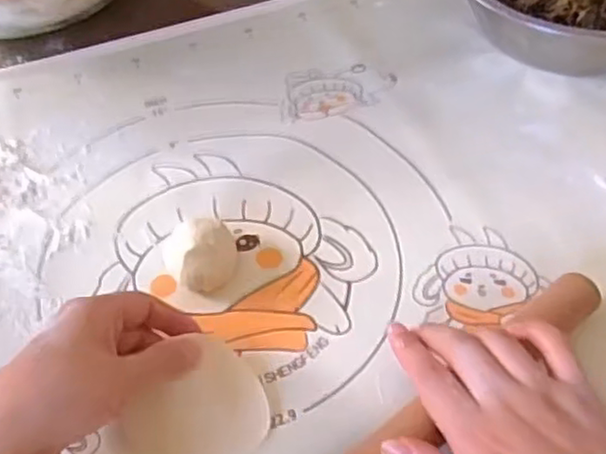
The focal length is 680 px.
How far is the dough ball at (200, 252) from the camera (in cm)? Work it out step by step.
Edge pixels: (202, 217), (202, 296)
Physical span ≈ 4.8 cm
Apparent span = 296 - 217 = 79 px
Depth = focal length · physical span / apparent span = 680 · 4.8 / 79 = 41.3 cm
